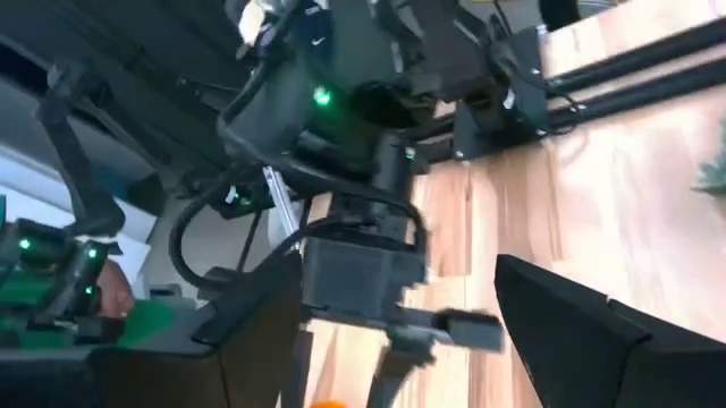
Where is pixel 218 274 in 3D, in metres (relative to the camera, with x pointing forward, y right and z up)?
(0.220, -0.089, -0.042)

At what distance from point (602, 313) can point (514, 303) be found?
1.07 inches

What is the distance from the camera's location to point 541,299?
8.2cm

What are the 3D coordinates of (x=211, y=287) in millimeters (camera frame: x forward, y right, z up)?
(214, -91, -48)

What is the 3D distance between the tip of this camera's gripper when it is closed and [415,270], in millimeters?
112

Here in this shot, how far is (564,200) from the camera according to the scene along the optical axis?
1.346 ft

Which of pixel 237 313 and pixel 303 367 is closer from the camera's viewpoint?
pixel 237 313

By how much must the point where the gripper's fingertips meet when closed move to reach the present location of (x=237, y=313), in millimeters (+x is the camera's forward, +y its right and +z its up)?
(-40, -35, -2)

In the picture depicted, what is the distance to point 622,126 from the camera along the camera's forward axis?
0.412m

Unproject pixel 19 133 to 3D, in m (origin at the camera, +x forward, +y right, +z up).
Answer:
(2.819, -2.688, 0.560)

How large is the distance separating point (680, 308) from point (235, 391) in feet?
1.237

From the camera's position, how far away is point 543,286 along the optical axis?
0.082 meters

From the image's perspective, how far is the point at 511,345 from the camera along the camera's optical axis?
0.369 metres

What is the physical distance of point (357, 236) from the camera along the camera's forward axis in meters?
0.222

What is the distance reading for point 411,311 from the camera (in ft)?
0.750

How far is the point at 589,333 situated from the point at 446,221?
42.9 cm

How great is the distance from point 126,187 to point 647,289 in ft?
15.229

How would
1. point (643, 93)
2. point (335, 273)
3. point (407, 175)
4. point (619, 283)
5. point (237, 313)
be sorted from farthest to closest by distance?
1. point (643, 93)
2. point (619, 283)
3. point (407, 175)
4. point (335, 273)
5. point (237, 313)

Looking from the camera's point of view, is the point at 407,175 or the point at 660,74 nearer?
the point at 407,175

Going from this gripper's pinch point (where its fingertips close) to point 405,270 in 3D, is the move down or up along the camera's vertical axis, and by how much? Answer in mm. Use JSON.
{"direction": "down", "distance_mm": 20}

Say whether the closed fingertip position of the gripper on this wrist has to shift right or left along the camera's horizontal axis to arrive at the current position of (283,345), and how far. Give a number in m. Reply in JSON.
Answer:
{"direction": "left", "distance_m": 0.031}

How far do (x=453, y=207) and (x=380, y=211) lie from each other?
28.7 cm

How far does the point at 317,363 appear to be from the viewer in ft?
1.648

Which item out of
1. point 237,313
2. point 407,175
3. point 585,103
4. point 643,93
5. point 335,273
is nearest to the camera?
point 237,313

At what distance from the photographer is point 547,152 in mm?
452

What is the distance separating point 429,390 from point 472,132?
0.333m

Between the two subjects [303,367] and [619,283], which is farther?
[619,283]
